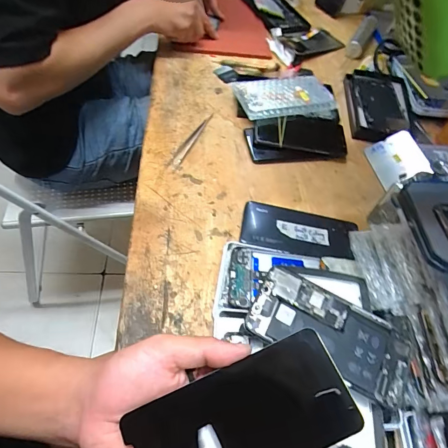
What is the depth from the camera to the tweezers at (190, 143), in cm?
55.5
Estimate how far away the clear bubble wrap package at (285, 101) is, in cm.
60.3
